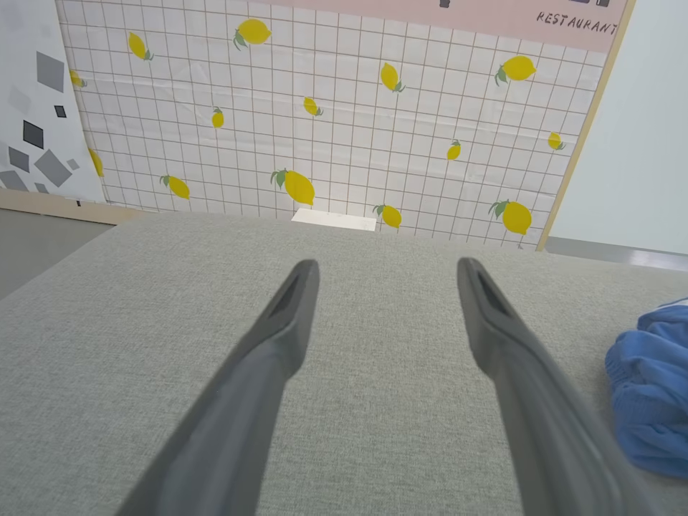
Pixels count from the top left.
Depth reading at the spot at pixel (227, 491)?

5.9cm

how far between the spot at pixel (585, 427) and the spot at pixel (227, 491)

6.2cm

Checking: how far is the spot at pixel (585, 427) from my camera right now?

5.9cm

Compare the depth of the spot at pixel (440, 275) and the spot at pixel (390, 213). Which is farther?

the spot at pixel (390, 213)

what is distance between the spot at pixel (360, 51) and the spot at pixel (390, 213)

39.7cm

